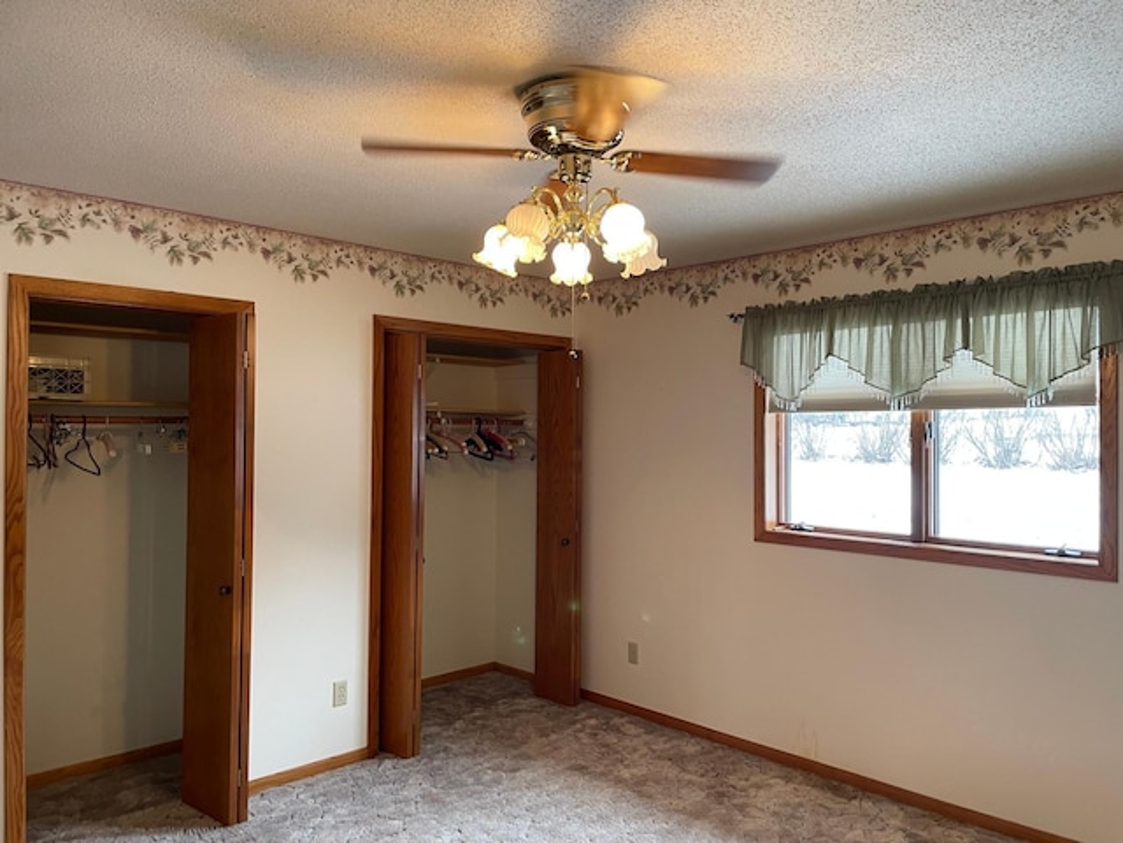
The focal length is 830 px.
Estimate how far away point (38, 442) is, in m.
3.646
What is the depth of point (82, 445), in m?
3.779
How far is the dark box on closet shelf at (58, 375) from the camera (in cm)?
369.3
